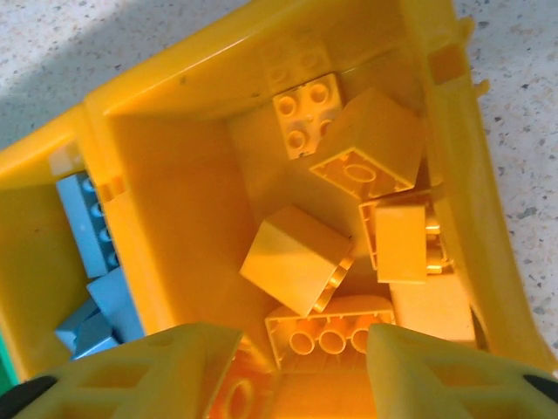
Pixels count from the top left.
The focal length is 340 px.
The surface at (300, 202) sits 0.177 m from the camera.
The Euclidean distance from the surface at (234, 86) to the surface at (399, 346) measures 0.106 m.
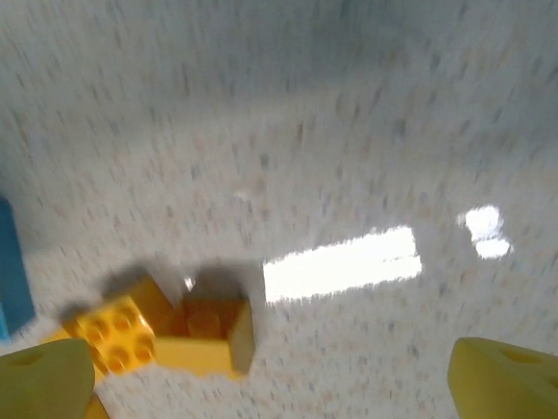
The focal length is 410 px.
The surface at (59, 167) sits 0.171 m from the camera.
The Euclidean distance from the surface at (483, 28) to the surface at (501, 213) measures 0.063 m.
